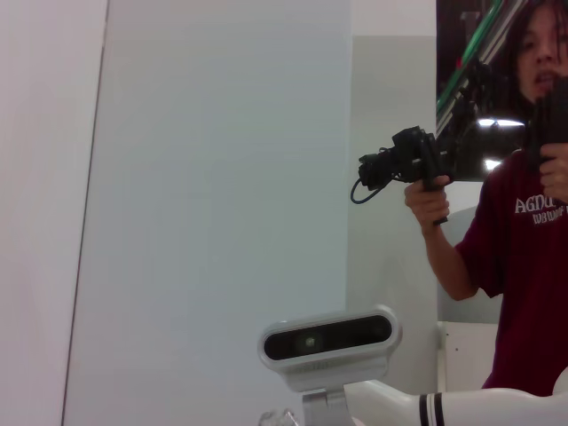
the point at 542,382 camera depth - 99.5 cm
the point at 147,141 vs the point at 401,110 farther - The point at 401,110
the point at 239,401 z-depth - 74.8 cm
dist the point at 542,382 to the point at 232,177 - 68.3 cm
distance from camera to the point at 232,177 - 81.3 cm
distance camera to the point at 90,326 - 75.6 cm
